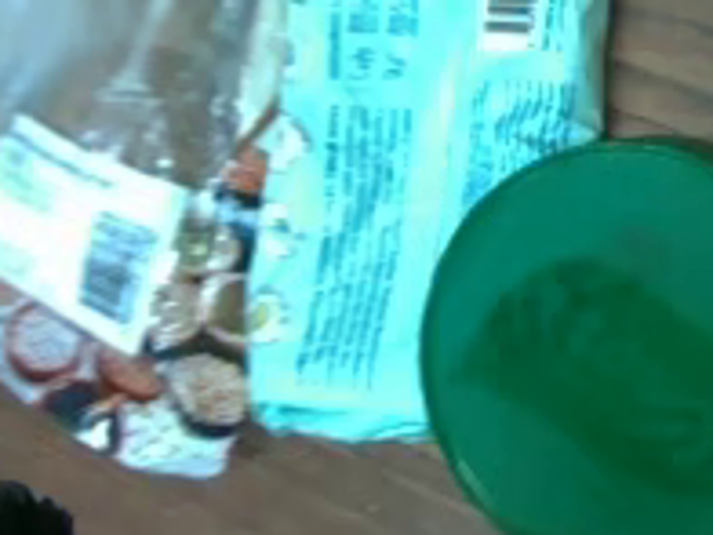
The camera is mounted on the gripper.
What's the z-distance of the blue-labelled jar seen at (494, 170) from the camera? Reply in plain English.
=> I'd need a view that shows the blue-labelled jar, and this one doesn't.
Looking at this photo, what's the depth of the spot at pixel (689, 522)? Reply in plain English.
=> The camera is 17.0 cm from the spot at pixel (689, 522).
